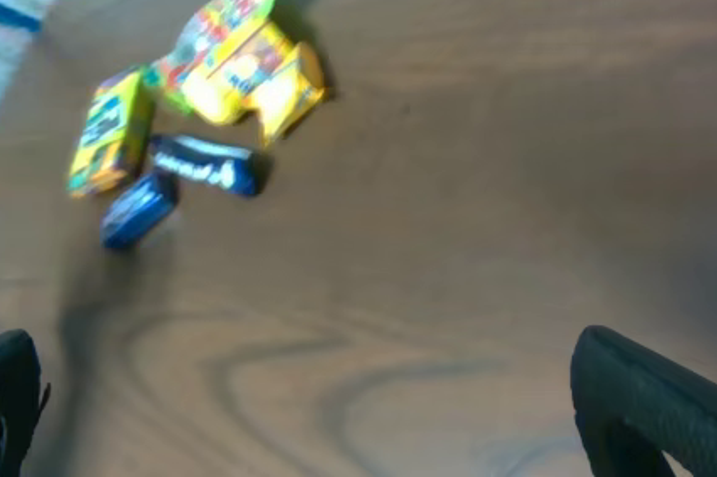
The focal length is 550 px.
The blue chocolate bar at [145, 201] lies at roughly 0.480 m from the camera.
